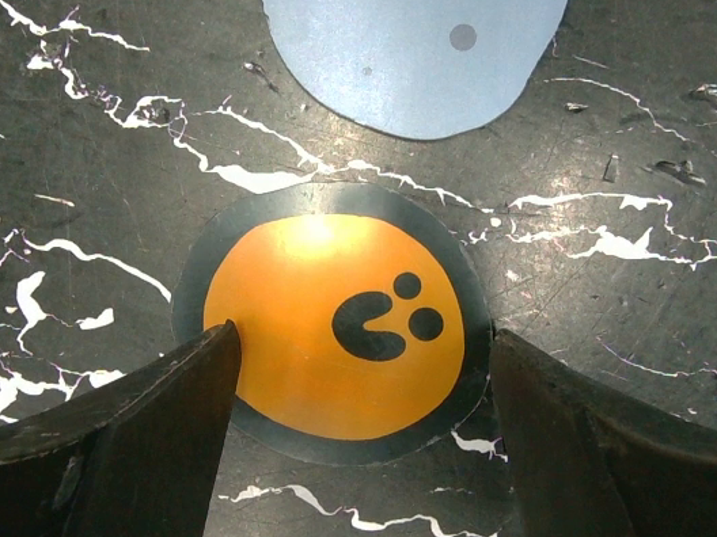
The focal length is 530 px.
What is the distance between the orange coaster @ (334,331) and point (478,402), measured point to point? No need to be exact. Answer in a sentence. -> The real-world distance between the orange coaster @ (334,331) and point (478,402) is approximately 5 cm.
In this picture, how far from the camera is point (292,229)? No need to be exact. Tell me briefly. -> By my estimate, point (292,229) is 15 cm from the camera.
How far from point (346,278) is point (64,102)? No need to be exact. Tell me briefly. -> From point (64,102) to point (346,278) it is 9 cm.
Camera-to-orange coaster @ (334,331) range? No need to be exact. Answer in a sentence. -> By my estimate, the orange coaster @ (334,331) is 15 cm from the camera.
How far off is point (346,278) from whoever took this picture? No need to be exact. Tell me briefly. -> By my estimate, point (346,278) is 15 cm from the camera.
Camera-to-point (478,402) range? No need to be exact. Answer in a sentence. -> Relative to the camera, point (478,402) sits at a depth of 15 cm.
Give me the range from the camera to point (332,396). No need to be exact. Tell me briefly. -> Measured from the camera, point (332,396) is 15 cm away.
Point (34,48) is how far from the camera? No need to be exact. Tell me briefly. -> Point (34,48) has a depth from the camera of 15 cm.
